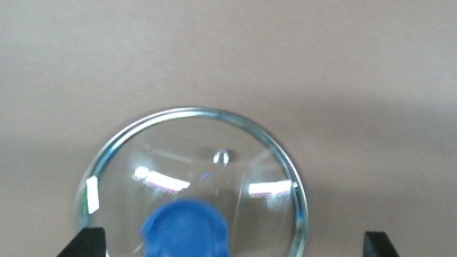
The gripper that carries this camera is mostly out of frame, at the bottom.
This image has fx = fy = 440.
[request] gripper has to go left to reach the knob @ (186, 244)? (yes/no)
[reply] Yes
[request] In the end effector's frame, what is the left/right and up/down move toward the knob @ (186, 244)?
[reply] Left by 38 mm; down by 45 mm
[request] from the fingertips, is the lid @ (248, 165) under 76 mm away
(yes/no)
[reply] No
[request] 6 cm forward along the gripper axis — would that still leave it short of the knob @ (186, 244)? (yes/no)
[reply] Yes
